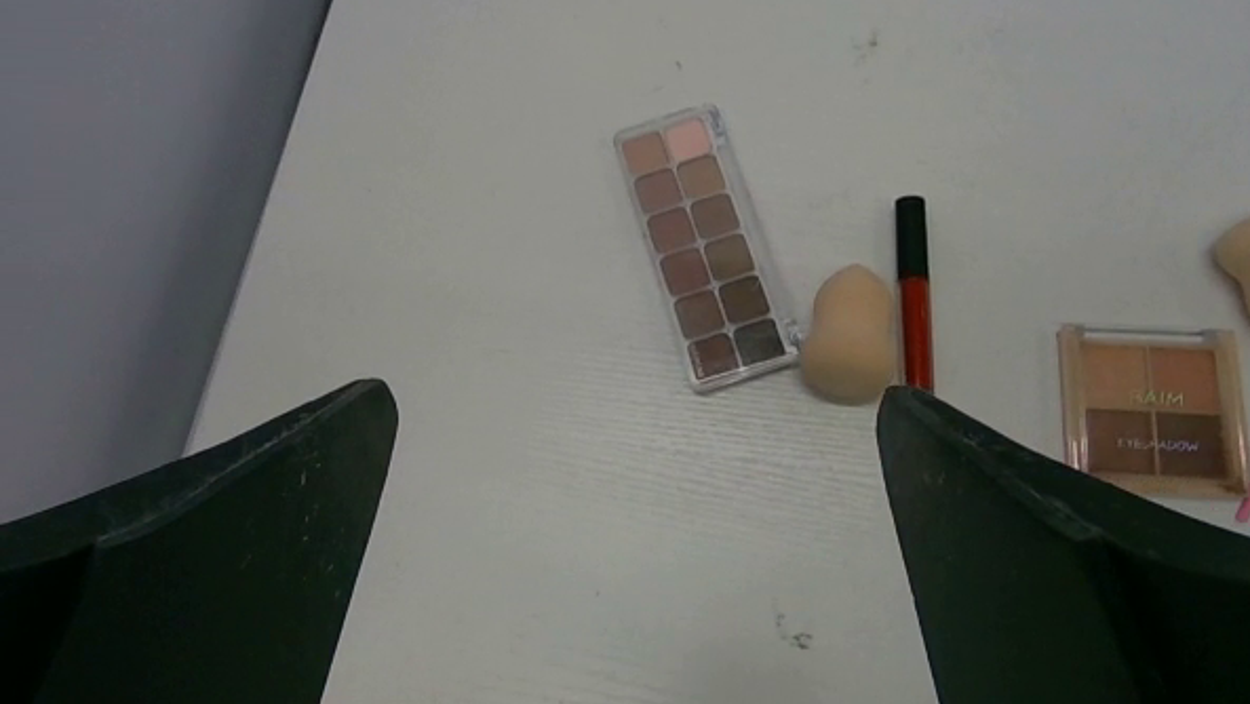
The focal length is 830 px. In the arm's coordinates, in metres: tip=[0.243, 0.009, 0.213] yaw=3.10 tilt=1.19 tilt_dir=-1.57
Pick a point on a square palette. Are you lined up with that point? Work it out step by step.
Square palette: at (1154, 416)
Spot straight below the gripper: (705, 494)
Offset right in the image ≈ 0.181 m
Offset up in the image ≈ 0.029 m
Image right, in the arm's axes = (cos(yaw), sin(yaw)) = (cos(3.10), sin(3.10)) = (-0.999, 0.042)
Image up, in the arm's axes = (-sin(yaw), cos(yaw)) = (-0.042, -0.999)
Move = offset right × image right + offset up × image up = 0.181 × (-0.999, 0.042) + 0.029 × (-0.042, -0.999) = (-0.182, -0.021) m
Goal = tip + move = (0.243, 0.009) + (-0.182, -0.021) = (0.061, -0.012) m
Length of the move = √((-0.182)² + (-0.021)²) = 0.183 m
Lined up (within 0.02 m)? 0.183 ≥ 0.02, so no
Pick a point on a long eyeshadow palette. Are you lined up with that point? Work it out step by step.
Long eyeshadow palette: at (724, 291)
Spot straight below the gripper: (705, 494)
Offset right in the image ≈ 0.009 m
Offset up in the image ≈ 0.086 m
Image right, in the arm's axes = (cos(yaw), sin(yaw)) = (cos(3.10), sin(3.10)) = (-0.999, 0.042)
Image up, in the arm's axes = (-sin(yaw), cos(yaw)) = (-0.042, -0.999)
Move = offset right × image right + offset up × image up = 0.009 × (-0.999, 0.042) + 0.086 × (-0.042, -0.999) = (-0.013, -0.086) m
Goal = tip + move = (0.243, 0.009) + (-0.013, -0.086) = (0.230, -0.077) m
Length of the move = √((-0.013)² + (-0.086)²) = 0.087 m
Lined up (within 0.02 m)? 0.087 ≥ 0.02, so no
